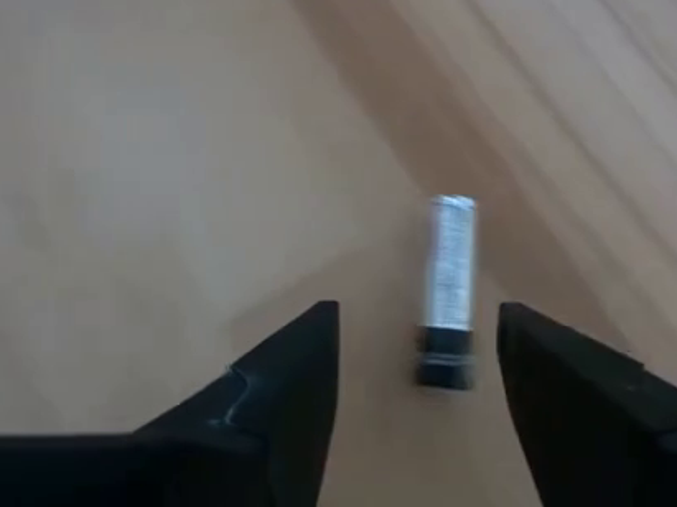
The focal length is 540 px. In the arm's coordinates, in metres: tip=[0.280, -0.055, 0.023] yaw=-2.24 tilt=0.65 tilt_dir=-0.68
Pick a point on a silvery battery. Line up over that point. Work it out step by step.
Silvery battery: at (445, 313)
Going straight down, the gripper lands at: (407, 338)
Error right in the picture ≈ 0.009 m
Error up in the picture ≈ 0.005 m
Picture right, in the arm's axes = (cos(yaw), sin(yaw)) = (cos(-2.24), sin(-2.24)) = (-0.620, -0.784)
Picture up, in the arm's axes = (-sin(yaw), cos(yaw)) = (0.784, -0.620)
Move = error right × picture right + error up × picture up = 0.009 × (-0.620, -0.784) + 0.005 × (0.784, -0.620) = (-0.002, -0.010) m
Target = tip + move = (0.280, -0.055) + (-0.002, -0.010) = (0.278, -0.065) m
Distance to move = √((-0.002)² + (-0.010)²) = 0.010 m
Lined up to begin with (within 0.02 m)? 0.010 < 0.02, so yes
